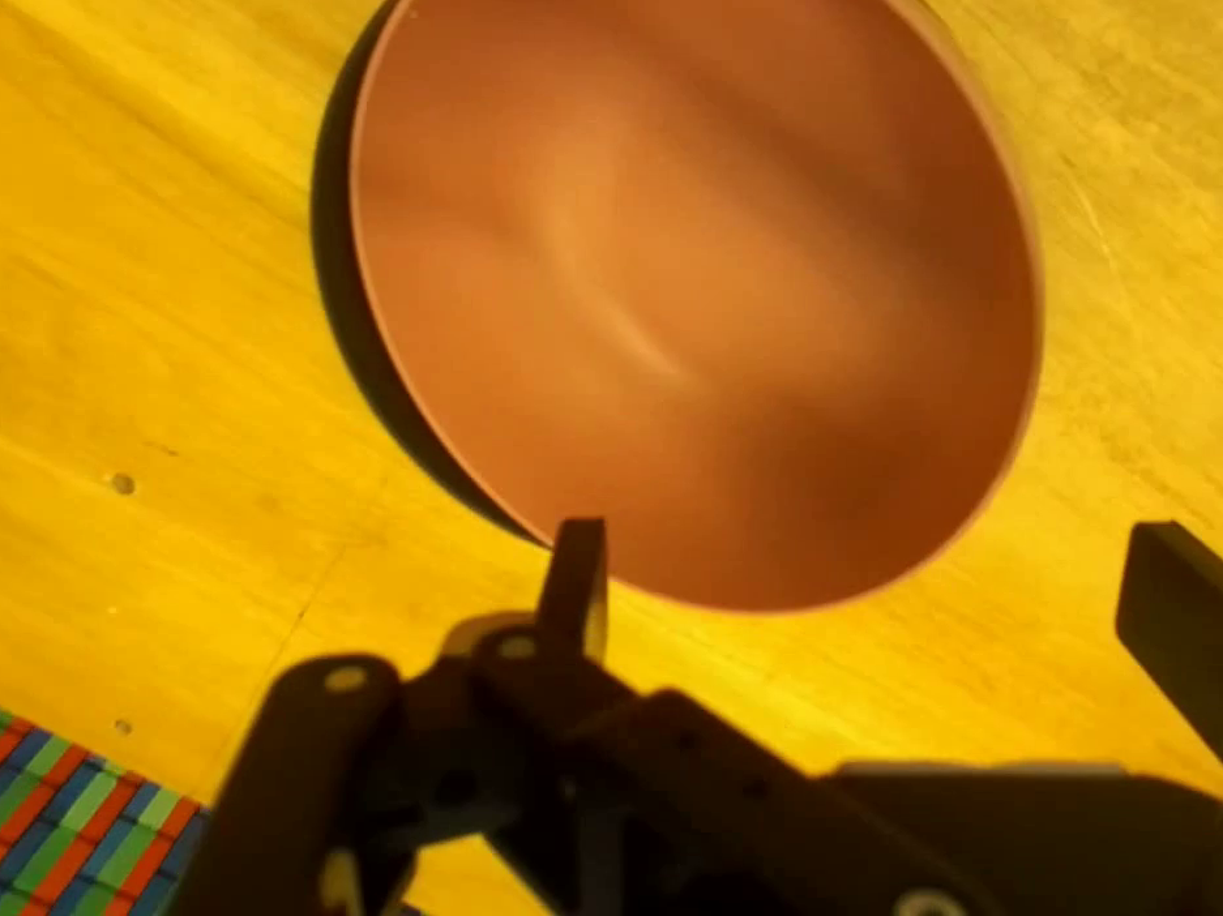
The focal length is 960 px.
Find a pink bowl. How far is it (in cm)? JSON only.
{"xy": [693, 278], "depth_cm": 29.7}
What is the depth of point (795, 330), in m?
0.299
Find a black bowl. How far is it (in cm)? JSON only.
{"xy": [346, 289], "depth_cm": 25.9}
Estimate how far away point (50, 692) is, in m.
0.421
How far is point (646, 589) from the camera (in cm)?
26.6
